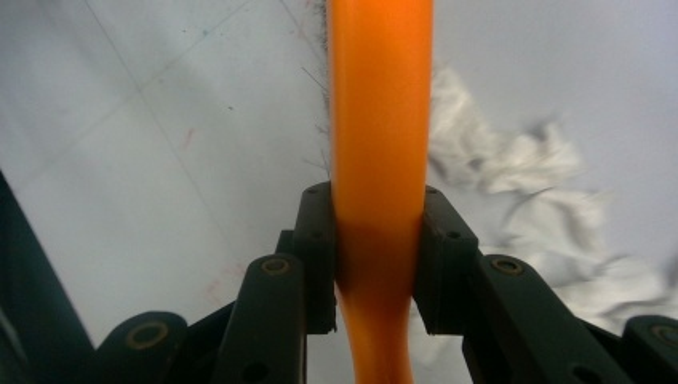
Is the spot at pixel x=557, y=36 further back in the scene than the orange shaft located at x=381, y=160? Yes.
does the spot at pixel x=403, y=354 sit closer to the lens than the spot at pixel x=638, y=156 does Yes.
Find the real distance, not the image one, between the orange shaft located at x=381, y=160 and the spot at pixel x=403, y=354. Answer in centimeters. Approx. 5.5 cm.
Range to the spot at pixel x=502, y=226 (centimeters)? Approx. 15.4 cm.
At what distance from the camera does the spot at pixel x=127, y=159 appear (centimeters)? Approx. 19.4 cm.
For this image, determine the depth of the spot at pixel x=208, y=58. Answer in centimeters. Approx. 18.3 cm.
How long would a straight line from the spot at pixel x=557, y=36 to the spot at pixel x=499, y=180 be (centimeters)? Approx. 6.6 cm.
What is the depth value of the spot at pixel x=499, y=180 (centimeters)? Approx. 15.5 cm.
